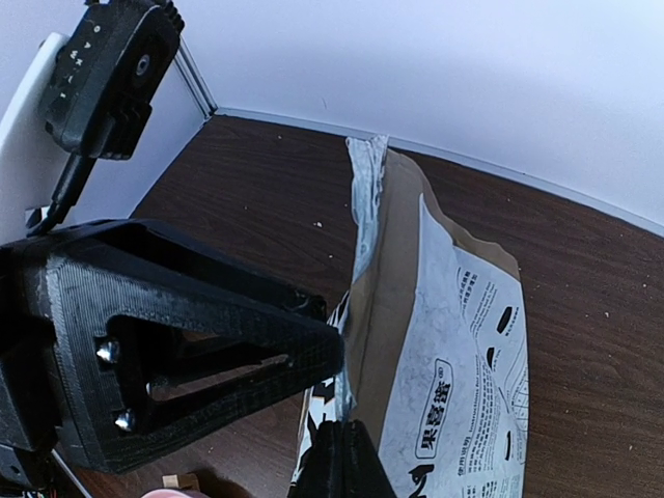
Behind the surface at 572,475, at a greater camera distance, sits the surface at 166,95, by 35 centimetres.
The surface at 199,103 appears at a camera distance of 70 centimetres.
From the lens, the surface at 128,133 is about 10 centimetres away.
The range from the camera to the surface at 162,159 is 67 centimetres.
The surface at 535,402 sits 32 centimetres from the camera.
